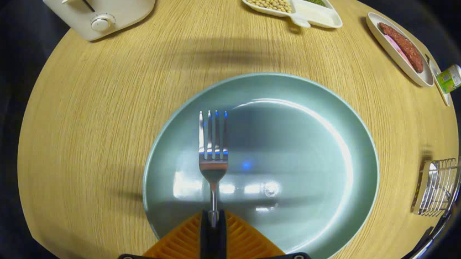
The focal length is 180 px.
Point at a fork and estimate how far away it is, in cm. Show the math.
Position in the image: (213, 156)
Edges: (199, 168), (226, 168)
Size in pixels = 226 - 199 = 27 px
True size ≈ 2.2 cm
Distance = focal length * true size / size in pixels = 180 * 2.2 / 27 = 14.7 cm
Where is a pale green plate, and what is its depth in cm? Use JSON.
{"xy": [299, 184], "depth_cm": 15.4}
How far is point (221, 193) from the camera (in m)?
0.158
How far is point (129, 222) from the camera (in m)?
0.167
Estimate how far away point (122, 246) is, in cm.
16.2
